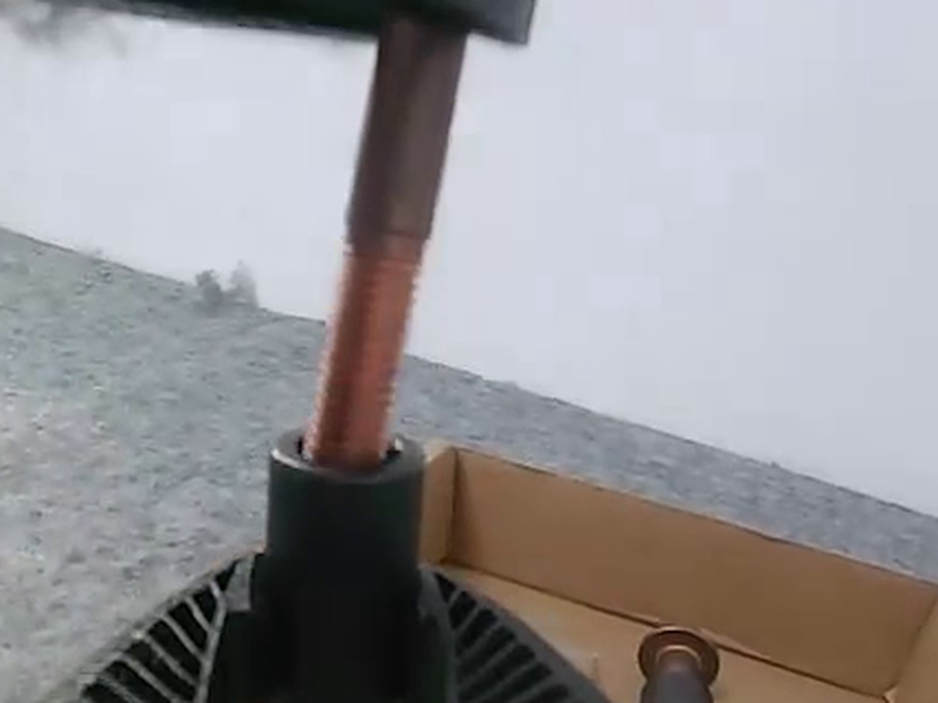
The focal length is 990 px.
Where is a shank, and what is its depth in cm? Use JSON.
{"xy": [378, 271], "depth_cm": 10.7}
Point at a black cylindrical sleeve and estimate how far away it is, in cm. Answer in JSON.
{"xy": [341, 556], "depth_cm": 11.1}
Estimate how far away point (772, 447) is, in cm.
40.7
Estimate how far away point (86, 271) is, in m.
0.531
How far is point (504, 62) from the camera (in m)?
0.413
